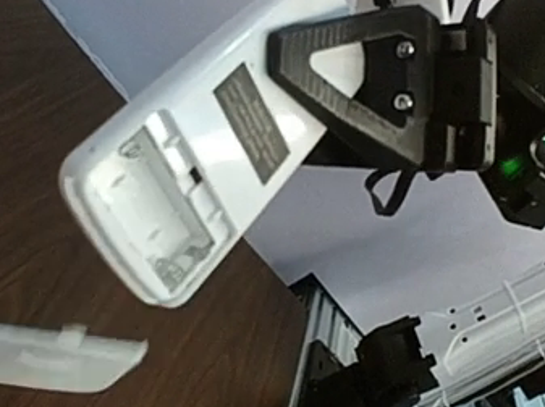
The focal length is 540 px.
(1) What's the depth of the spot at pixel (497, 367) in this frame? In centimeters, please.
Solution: approx. 77.8 cm
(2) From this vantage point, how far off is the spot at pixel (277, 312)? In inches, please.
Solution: approx. 26.1 in
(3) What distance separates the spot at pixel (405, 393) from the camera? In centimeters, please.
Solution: approx. 51.7 cm
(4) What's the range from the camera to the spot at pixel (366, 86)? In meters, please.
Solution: approx. 0.206 m
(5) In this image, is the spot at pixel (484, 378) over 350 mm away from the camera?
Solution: yes
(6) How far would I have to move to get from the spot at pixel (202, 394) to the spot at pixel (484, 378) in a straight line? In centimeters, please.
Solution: approx. 51.5 cm
